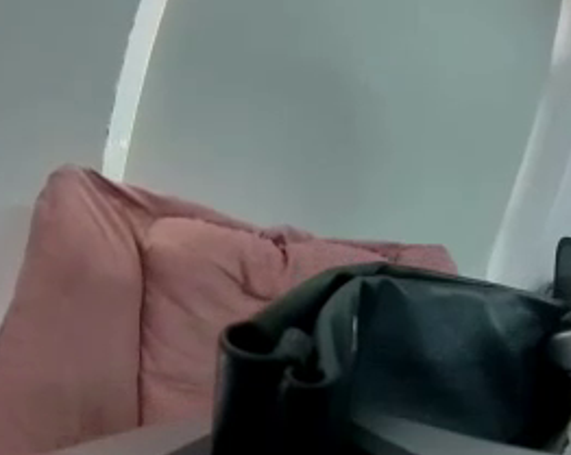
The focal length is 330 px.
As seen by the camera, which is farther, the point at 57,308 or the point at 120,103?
the point at 120,103

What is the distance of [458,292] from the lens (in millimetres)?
142

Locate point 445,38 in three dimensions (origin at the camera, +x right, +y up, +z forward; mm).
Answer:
(453, 543, 815)

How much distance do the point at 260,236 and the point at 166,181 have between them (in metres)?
0.21

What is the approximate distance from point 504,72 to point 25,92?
144.3cm

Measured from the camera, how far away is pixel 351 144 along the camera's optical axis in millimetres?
756

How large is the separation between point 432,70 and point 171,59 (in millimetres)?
706

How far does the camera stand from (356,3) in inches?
24.46

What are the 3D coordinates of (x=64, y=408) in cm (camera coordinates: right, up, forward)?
(-19.4, -15.7, 23.4)

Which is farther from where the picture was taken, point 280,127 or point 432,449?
point 280,127

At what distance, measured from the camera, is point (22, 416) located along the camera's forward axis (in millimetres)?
203

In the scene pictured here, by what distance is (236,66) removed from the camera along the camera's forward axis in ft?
1.77

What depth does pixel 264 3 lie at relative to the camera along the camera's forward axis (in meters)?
0.52

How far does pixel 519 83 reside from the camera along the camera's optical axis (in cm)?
117.6

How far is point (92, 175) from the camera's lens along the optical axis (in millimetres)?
362

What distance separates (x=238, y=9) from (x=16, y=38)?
345 mm

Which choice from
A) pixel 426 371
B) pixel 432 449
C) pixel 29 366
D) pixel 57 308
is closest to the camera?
pixel 432 449

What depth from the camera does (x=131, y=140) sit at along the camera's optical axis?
491 mm

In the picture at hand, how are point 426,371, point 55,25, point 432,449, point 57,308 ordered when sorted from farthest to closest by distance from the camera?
1. point 55,25
2. point 57,308
3. point 426,371
4. point 432,449

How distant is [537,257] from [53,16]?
217.2 centimetres

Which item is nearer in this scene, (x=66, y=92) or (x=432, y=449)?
(x=432, y=449)

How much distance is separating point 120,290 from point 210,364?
0.14 meters

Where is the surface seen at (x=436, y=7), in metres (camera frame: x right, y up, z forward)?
(0.406, 0.599, 0.755)
